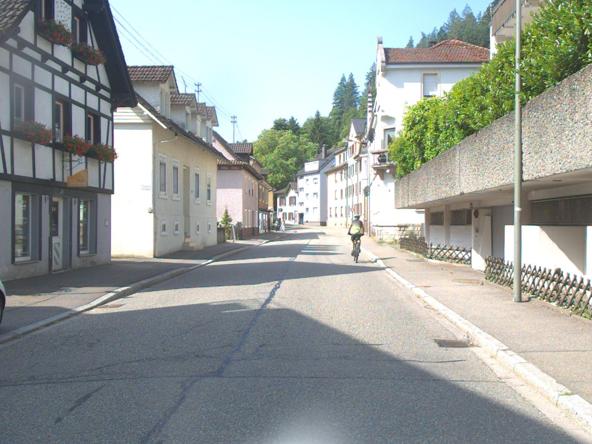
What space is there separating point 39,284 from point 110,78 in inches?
343

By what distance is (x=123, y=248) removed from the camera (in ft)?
82.6

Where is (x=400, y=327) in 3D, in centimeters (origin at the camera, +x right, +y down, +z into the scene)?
(151, 146, 883)

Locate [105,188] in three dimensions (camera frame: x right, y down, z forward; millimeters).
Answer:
(-6314, -1056, 20674)

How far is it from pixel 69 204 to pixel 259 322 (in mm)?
11019

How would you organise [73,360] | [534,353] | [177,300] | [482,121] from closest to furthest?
[534,353]
[73,360]
[177,300]
[482,121]

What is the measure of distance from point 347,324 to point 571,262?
5818 millimetres

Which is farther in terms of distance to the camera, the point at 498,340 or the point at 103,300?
the point at 103,300

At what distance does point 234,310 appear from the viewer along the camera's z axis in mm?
10619

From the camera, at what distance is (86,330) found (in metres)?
9.40

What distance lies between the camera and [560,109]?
9181 mm

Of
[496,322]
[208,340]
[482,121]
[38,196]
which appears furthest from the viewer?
[38,196]

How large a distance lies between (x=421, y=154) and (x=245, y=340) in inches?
675

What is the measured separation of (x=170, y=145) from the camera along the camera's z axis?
90.8 ft

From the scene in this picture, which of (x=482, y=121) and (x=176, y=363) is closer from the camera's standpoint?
(x=176, y=363)

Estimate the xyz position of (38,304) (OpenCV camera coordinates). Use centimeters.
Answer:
(-504, 153, 1225)

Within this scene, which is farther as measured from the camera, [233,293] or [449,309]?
[233,293]

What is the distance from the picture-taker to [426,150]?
72.3ft

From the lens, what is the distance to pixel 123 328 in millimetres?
9362

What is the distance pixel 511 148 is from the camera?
1159 cm

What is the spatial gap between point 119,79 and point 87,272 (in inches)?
265

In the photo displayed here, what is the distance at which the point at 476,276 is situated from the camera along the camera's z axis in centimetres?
1713

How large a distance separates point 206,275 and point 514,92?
11.0 meters
